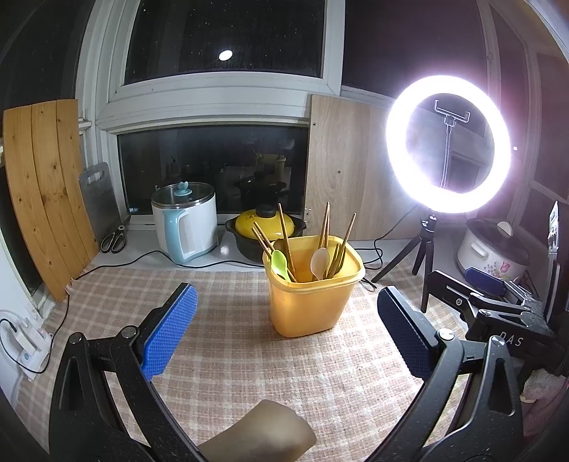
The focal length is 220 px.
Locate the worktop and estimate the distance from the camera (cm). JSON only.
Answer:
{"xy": [153, 258], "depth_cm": 49.4}

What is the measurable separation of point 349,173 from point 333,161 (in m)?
0.06

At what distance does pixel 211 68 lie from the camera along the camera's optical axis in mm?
457

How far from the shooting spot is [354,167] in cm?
57.6

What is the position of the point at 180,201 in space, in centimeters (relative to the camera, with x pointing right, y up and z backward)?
(-23.9, 5.7, -45.9)

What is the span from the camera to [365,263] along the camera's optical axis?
0.56 meters

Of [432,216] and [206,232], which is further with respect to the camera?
[206,232]

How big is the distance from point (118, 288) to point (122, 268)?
0.242 ft

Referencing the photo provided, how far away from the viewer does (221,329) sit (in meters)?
0.34

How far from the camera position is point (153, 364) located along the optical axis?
60 mm

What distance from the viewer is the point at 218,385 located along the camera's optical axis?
0.25 m

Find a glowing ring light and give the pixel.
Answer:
(448, 142)

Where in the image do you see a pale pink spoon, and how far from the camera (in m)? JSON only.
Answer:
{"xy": [319, 261], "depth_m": 0.345}

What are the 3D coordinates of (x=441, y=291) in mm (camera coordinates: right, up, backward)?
(116, -49, -128)

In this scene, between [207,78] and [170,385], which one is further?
[207,78]

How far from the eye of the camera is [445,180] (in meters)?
0.33

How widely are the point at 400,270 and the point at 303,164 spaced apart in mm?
424

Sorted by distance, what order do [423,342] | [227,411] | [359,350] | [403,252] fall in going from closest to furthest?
[423,342]
[227,411]
[359,350]
[403,252]

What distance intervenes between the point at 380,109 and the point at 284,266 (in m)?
0.52

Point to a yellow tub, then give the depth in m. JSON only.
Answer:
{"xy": [313, 288], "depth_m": 0.272}

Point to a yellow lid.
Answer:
(267, 227)

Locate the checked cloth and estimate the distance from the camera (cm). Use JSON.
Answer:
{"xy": [228, 359], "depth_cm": 29.5}

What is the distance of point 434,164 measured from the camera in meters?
0.61
